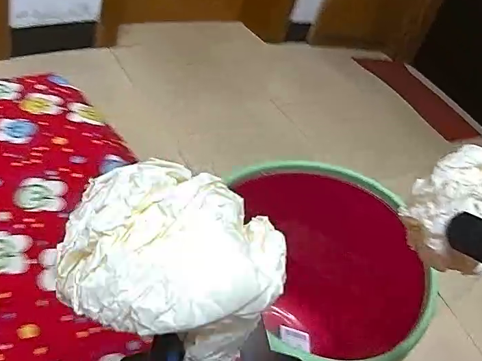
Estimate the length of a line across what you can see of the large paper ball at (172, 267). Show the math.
Physical span ≈ 5.8 cm
Opposite edges: (92, 180), (242, 344)
Span in pixels = √((242 - 92)² + (344 - 180)²) = 222 px
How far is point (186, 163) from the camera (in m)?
1.22
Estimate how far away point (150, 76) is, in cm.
151.1
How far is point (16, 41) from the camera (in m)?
1.35
